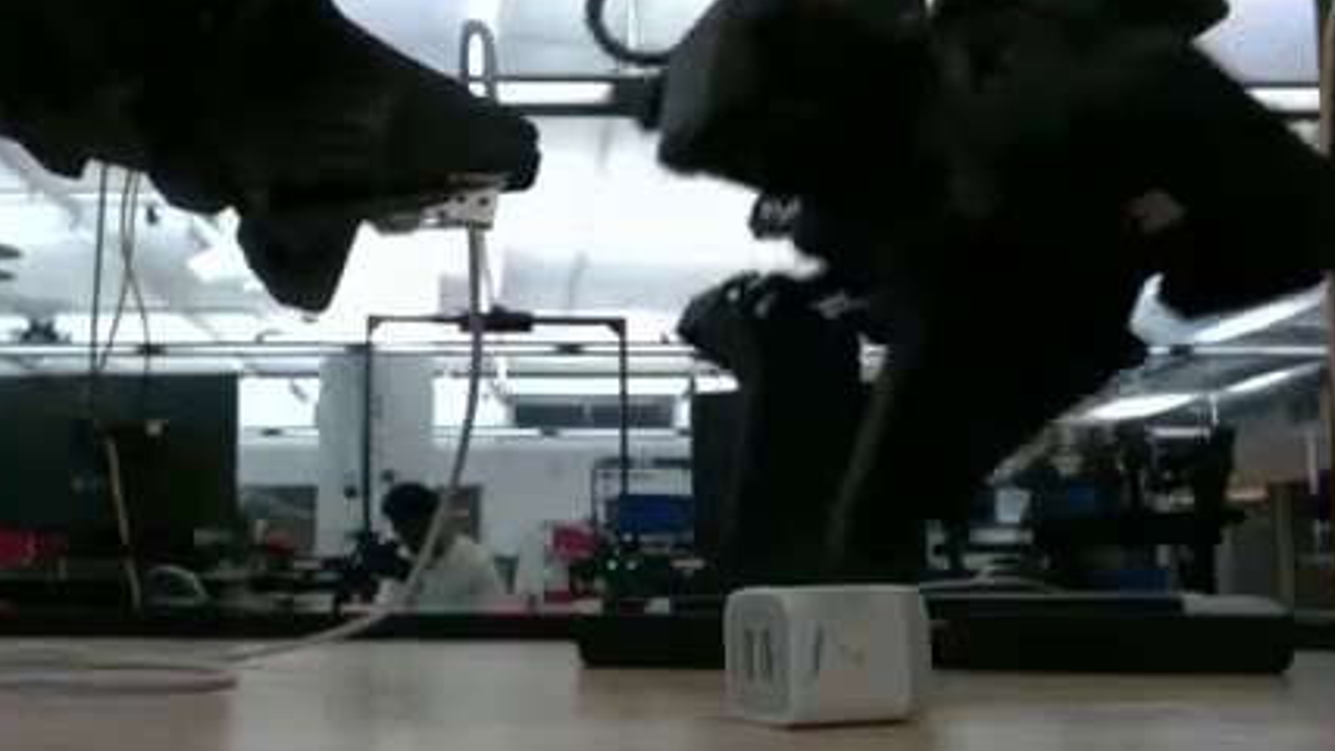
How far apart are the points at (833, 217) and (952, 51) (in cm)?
4.8
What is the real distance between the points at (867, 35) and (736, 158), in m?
0.05
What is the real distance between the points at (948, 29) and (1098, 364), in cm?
9.9
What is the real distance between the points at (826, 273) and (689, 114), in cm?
6.3
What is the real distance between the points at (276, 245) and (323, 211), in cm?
6.7
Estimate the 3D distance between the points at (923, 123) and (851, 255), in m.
0.04
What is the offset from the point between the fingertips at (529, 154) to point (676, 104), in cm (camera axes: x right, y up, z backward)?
3.8, 1.0, 0.8
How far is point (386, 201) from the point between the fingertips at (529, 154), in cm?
4.2
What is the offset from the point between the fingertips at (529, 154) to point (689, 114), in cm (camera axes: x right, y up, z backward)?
4.0, 0.5, 1.7
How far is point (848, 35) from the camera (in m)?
0.22
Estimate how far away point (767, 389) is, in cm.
28.8
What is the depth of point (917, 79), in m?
0.25
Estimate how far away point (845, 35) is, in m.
0.22
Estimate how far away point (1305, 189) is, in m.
0.19
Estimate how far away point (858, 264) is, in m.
0.28
